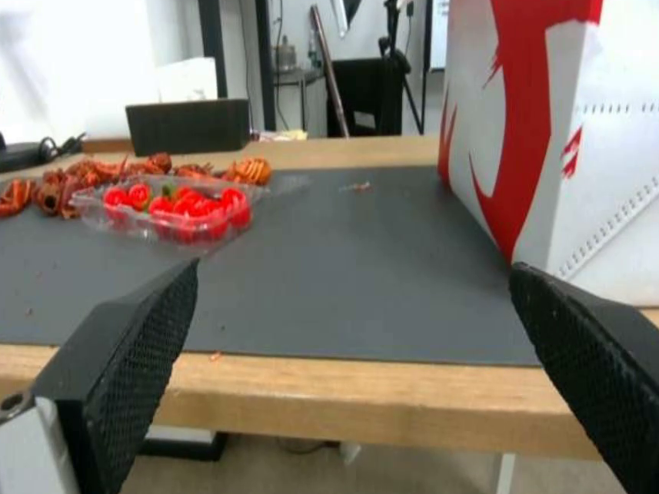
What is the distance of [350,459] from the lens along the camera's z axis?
1.14m

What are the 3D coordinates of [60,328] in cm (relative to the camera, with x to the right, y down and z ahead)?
(-19.1, 4.4, 25.8)

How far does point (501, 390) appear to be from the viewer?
187 mm

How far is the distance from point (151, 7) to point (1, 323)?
0.71m

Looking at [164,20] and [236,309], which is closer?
[236,309]

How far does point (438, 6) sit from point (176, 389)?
259.4 centimetres

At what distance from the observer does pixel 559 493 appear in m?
1.03

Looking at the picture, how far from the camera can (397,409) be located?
18.5 centimetres

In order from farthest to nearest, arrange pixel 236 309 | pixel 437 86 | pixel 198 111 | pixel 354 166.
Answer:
pixel 437 86
pixel 198 111
pixel 354 166
pixel 236 309

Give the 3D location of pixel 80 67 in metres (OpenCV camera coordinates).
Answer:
(-0.556, -0.300, 0.819)

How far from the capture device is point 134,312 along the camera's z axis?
0.09 metres

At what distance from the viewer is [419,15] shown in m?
2.46

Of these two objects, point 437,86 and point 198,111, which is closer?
point 198,111

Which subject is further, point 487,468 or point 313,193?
point 487,468

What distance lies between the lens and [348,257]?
0.32 m

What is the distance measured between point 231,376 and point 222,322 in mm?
49

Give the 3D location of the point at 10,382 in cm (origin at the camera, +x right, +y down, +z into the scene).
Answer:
(-19.4, 6.2, 22.0)

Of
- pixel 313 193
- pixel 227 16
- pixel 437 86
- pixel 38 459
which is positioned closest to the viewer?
pixel 38 459

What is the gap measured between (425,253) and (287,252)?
0.12m

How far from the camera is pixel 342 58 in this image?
270.5 centimetres

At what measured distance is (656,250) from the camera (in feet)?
0.75

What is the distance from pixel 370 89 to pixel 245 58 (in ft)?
5.07

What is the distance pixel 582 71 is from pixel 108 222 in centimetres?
42.7
